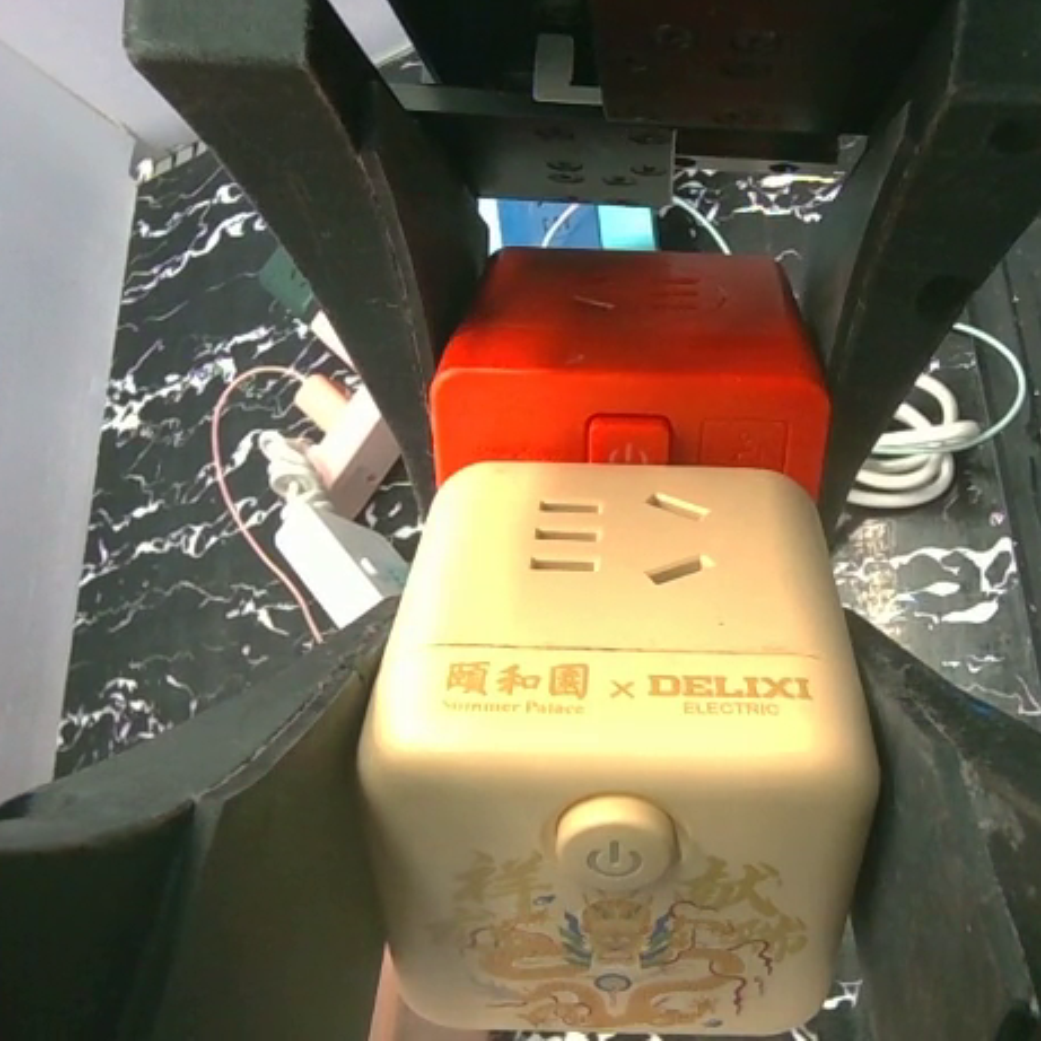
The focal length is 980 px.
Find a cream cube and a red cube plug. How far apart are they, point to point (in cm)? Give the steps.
Cream cube: at (617, 728), depth ~ 10.0 cm
Red cube plug: at (633, 375), depth ~ 13.9 cm
Offset in the image plane ~ 4.1 cm
Depth offset = 13.9 - 10.0 = 3.9 cm
Straight-line distance = sqrt(offset in the image plane**2 + depth offset**2) = sqrt(4.1**2 + 3.9**2) = 5.7 cm
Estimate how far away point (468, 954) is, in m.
0.115
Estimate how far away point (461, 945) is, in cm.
11.4
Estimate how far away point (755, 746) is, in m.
0.100
